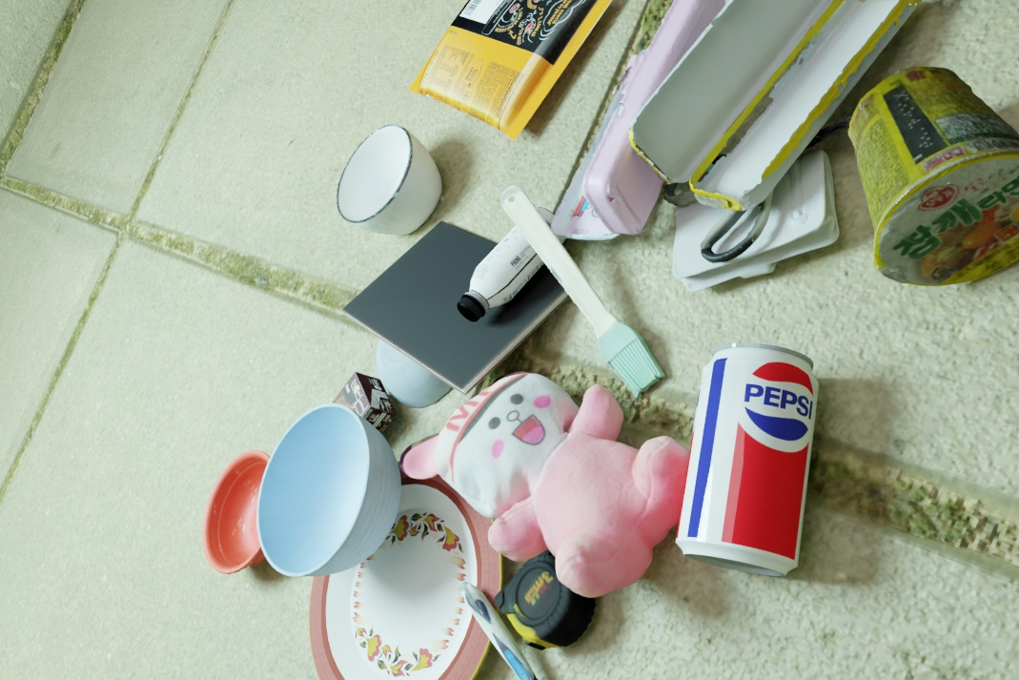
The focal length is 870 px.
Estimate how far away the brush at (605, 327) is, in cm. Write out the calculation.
Edge pixels: (500, 199), (652, 385)
Real span across the view: about 19.3 cm
Span in the image = sqrt((652 - 500)^2 + (385 - 199)^2) = 240 px
Depth = focal length * real span / span in the image = 870 * 19.3 / 240 = 70.0 cm
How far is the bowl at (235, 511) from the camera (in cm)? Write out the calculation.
Edge pixels: (239, 455), (234, 573)
Real span across the view: about 12.4 cm
Span in the image = sqrt((239 - 234)^2 + (573 - 455)^2) = 118 px
Depth = focal length * real span / span in the image = 870 * 12.4 / 118 = 91.4 cm
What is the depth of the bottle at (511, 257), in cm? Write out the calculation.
Edge pixels: (553, 216), (461, 315)
Real span across the view: about 11.6 cm
Span in the image = sqrt((553 - 461)^2 + (315 - 216)^2) = 135 px
Depth = focal length * real span / span in the image = 870 * 11.6 / 135 = 74.8 cm
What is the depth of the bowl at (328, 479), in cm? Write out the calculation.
Edge pixels: (330, 403), (330, 574)
Real span across the view: about 15.1 cm
Span in the image = 574 - 403 = 171 px
Depth = focal length * real span / span in the image = 870 * 15.1 / 171 = 76.8 cm
